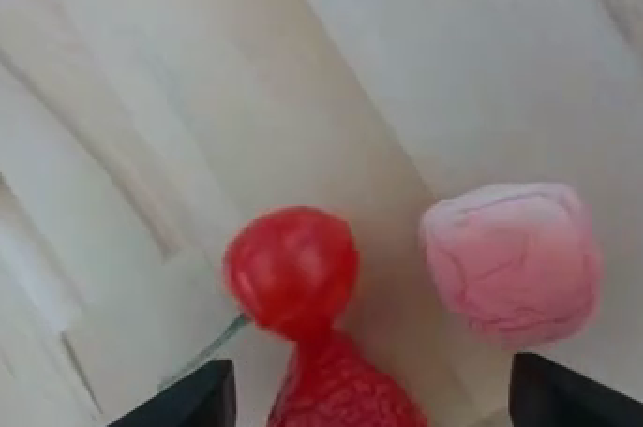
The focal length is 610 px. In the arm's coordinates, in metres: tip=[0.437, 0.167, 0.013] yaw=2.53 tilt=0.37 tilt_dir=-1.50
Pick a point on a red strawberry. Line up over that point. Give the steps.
Red strawberry: pixel (342, 426)
Spot straight below the gripper: (369, 383)
Offset right in the image ≈ -0.003 m
Offset up in the image ≈ -0.005 m
Image right, in the arm's axes = (cos(yaw), sin(yaw)) = (cos(2.53), sin(2.53)) = (-0.819, 0.574)
Image up, in the arm's axes = (-sin(yaw), cos(yaw)) = (-0.574, -0.819)
Move = offset right × image right + offset up × image up = -0.003 × (-0.819, 0.574) + (-0.005) × (-0.574, -0.819) = (0.005, 0.002) m
Goal = tip + move = (0.437, 0.167) + (0.005, 0.002) = (0.442, 0.169) m
Length of the move = √(0.005² + 0.002²) = 0.005 m
Lined up to begin with (within 0.02 m)? 0.005 < 0.02, so yes
